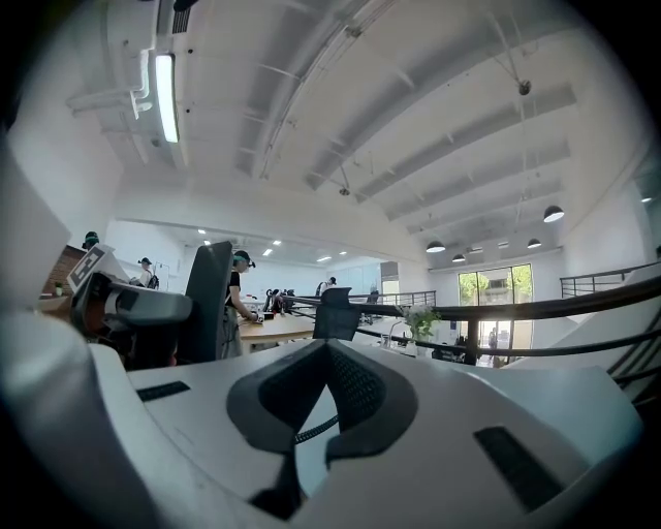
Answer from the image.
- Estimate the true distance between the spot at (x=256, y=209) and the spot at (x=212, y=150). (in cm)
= 150
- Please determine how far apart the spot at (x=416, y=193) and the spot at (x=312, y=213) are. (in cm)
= 292
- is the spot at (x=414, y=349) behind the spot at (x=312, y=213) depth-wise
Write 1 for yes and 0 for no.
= 0
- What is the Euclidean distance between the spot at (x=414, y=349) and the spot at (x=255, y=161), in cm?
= 354
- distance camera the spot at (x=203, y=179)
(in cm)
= 254
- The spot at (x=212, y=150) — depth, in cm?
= 216
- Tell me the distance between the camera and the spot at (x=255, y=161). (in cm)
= 254
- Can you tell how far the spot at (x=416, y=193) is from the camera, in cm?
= 380
